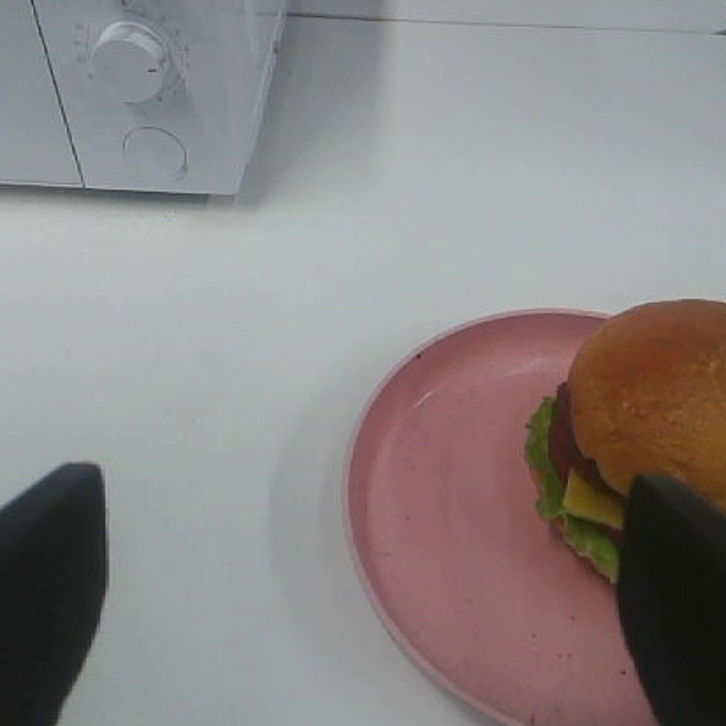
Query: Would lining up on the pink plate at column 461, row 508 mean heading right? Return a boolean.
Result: True
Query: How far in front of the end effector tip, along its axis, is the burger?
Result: Approximately 0.170 m.
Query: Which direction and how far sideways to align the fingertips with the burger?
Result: Best guess: 0.120 m to the right.
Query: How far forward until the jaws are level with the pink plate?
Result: About 0.220 m.
